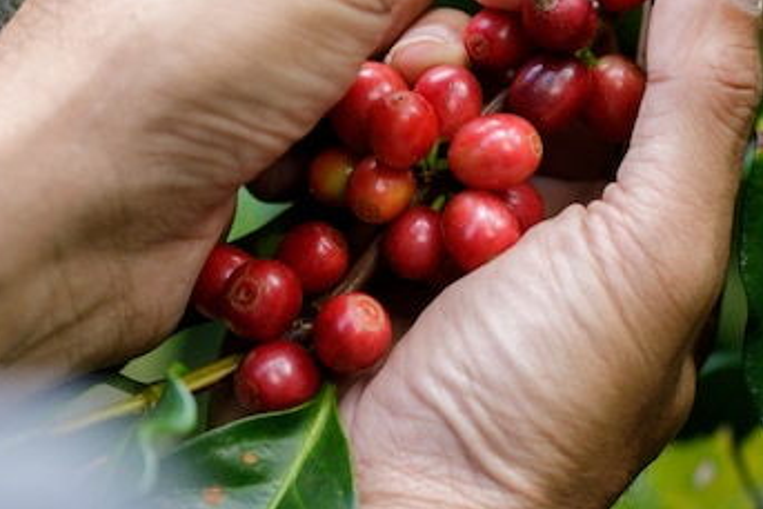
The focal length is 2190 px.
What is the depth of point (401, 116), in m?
0.35
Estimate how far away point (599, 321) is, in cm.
35.5
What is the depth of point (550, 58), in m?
0.36
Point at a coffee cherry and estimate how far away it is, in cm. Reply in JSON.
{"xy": [494, 152], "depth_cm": 35.3}
